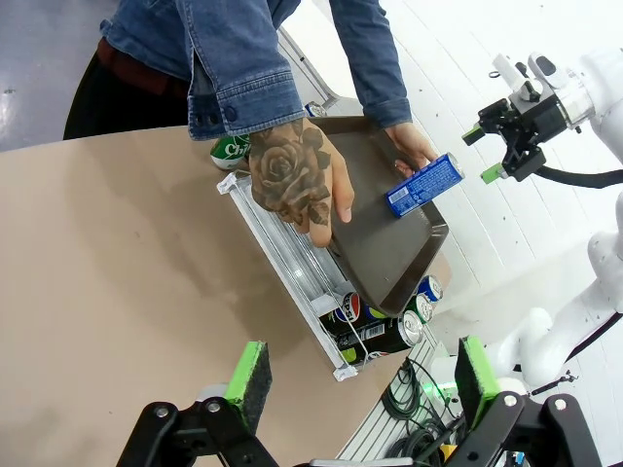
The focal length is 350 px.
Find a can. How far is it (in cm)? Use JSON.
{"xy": [442, 174], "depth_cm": 52.1}
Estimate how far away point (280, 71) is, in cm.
35.0
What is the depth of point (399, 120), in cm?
65.7
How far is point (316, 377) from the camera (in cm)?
52.3
